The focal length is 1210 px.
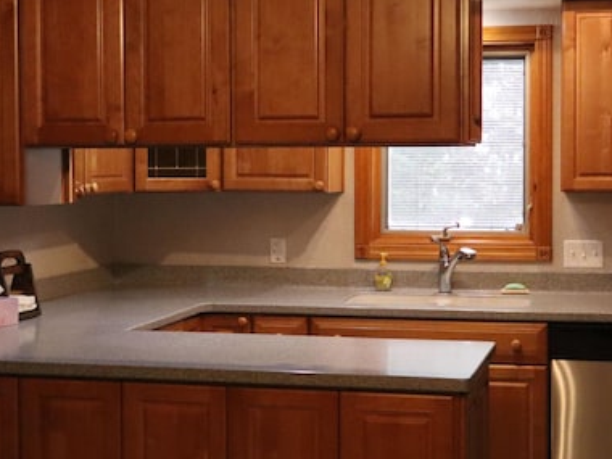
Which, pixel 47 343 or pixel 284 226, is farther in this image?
pixel 284 226

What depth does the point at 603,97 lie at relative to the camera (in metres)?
4.85

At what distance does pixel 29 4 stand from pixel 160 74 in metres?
0.47

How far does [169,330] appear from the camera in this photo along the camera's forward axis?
443cm

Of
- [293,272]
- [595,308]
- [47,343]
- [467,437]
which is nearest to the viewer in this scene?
[467,437]

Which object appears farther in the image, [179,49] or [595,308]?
[595,308]

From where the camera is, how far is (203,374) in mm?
3385

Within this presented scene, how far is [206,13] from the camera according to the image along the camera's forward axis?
357 cm

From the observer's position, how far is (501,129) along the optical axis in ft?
17.6

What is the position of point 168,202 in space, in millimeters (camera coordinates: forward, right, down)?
(5703, -646, -129)

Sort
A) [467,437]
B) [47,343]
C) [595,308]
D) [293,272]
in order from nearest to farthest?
[467,437]
[47,343]
[595,308]
[293,272]

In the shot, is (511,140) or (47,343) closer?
(47,343)

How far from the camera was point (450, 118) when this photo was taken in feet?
11.2

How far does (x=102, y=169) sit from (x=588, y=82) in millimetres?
1986

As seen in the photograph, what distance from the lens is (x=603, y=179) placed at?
489cm

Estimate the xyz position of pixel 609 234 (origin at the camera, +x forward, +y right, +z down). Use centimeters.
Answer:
(522, 131, 2)

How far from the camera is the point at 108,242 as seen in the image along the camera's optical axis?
5734 millimetres

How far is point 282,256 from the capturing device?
557 cm

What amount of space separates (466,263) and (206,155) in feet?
4.05

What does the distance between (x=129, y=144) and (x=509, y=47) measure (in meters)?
2.21

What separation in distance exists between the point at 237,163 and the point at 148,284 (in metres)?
0.82

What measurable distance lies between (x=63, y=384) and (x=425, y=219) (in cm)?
236

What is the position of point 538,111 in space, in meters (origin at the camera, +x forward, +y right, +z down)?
(5.26, 1.01, -0.51)
